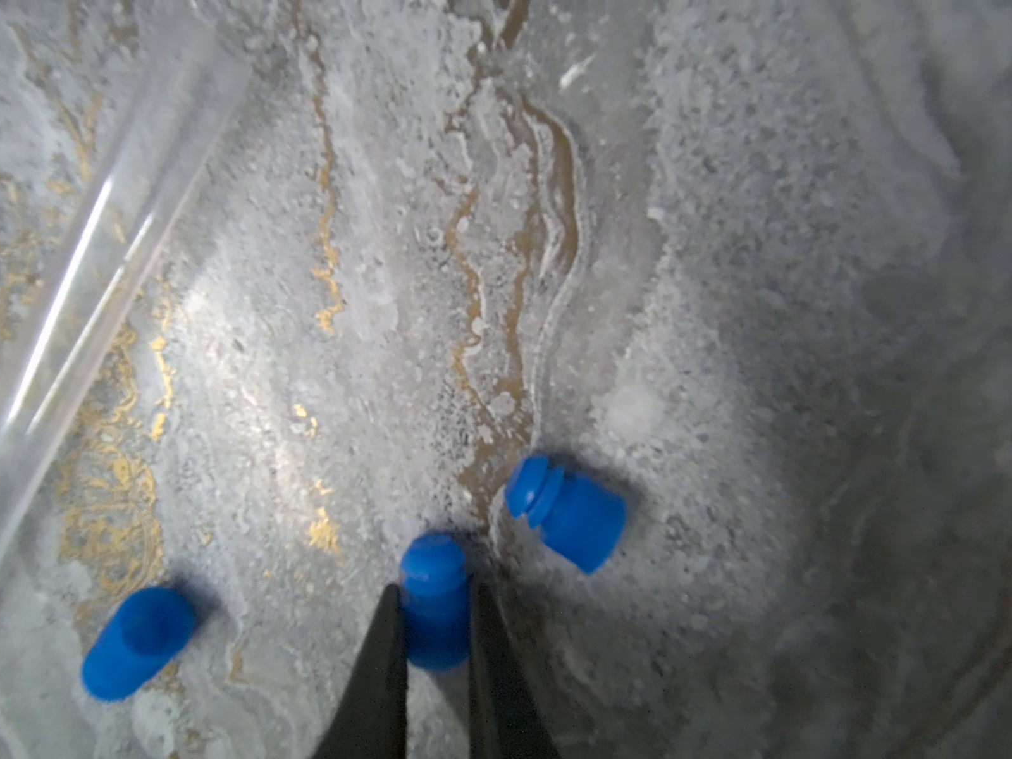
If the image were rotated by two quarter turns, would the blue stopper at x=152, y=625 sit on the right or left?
Right.
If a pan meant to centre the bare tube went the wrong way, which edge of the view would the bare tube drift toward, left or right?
Left.
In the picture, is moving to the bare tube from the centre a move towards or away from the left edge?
Towards.
